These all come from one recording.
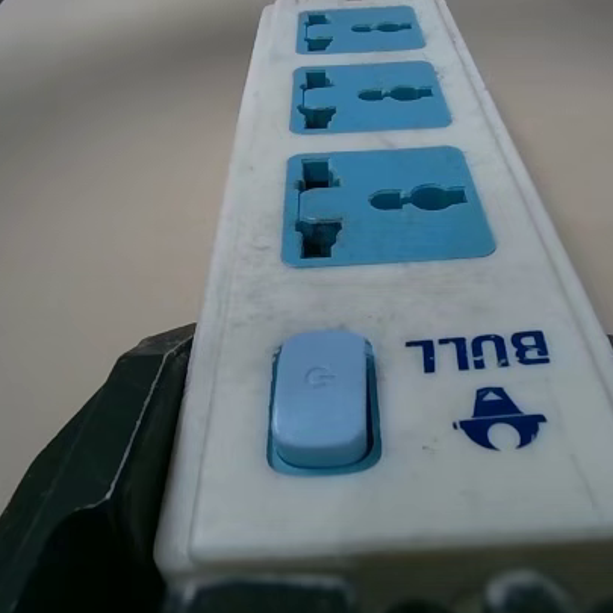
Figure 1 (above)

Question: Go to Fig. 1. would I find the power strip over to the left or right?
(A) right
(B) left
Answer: A

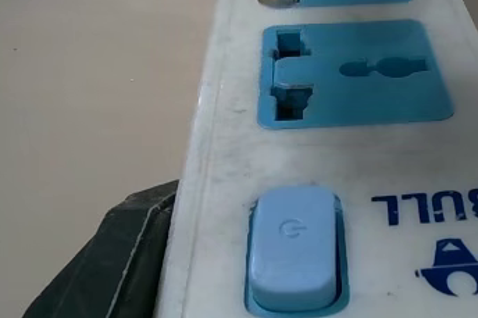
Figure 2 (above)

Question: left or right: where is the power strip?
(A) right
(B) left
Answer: A

